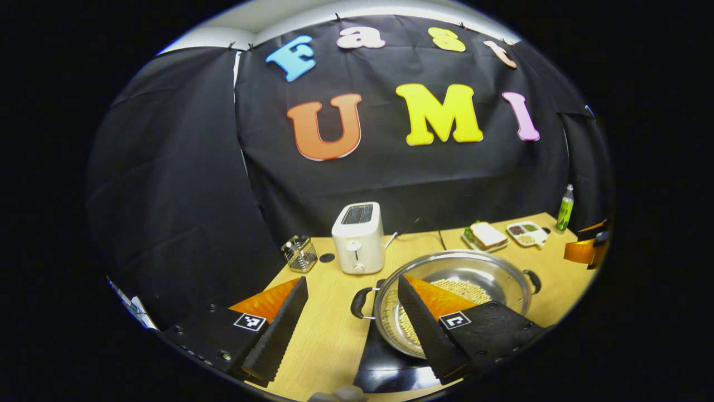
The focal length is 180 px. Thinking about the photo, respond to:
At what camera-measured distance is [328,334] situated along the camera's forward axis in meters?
0.27

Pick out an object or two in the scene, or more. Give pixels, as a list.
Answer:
- induction cooktop (385, 360)

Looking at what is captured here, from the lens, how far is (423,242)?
563mm

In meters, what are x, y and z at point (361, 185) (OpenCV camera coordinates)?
(0.021, -0.084, 0.669)

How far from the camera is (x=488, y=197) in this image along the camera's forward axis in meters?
0.61

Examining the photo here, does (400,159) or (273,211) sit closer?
(400,159)

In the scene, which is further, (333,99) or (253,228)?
(253,228)

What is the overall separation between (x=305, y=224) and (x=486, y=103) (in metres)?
1.00

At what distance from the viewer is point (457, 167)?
59.7 cm

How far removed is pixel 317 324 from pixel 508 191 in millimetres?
905

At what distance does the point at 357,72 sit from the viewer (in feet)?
1.69

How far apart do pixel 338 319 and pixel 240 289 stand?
53.1 cm

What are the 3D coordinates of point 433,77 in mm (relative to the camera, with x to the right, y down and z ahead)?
(307, -566, 478)

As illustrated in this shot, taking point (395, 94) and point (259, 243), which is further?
point (259, 243)

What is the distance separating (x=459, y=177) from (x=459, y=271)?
440mm

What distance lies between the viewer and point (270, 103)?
23.01 inches

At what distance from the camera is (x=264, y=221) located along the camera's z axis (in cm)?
73.2

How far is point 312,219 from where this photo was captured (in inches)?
29.30
